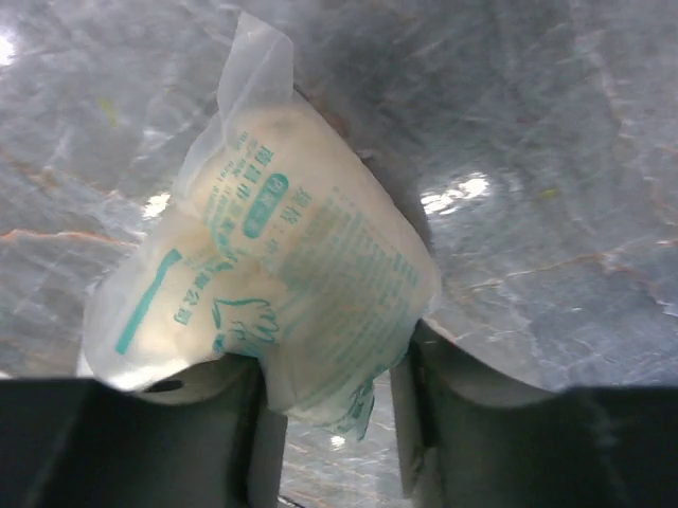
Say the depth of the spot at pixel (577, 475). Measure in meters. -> ~0.030 meters
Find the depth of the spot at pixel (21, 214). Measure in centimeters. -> ~12.0 centimeters
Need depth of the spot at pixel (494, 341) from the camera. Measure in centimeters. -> ~16.8 centimeters
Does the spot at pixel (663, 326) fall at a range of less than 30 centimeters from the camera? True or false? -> true
